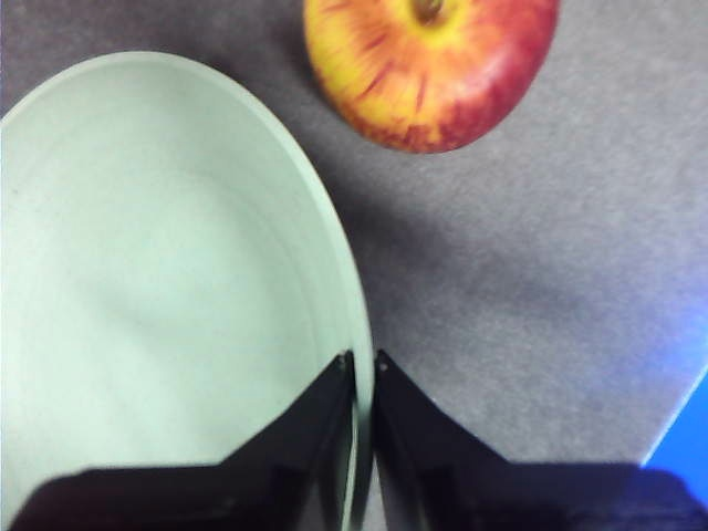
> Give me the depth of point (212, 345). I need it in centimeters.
Approximately 18.6cm.
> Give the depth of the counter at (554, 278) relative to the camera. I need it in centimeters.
Estimated at 18.3cm.
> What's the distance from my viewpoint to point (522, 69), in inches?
Maybe 5.6in.
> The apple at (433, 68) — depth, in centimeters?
13.8cm.
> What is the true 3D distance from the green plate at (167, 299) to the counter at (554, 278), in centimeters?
Roughly 14.5cm in a straight line.
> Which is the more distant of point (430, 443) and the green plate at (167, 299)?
I'd go with the green plate at (167, 299).
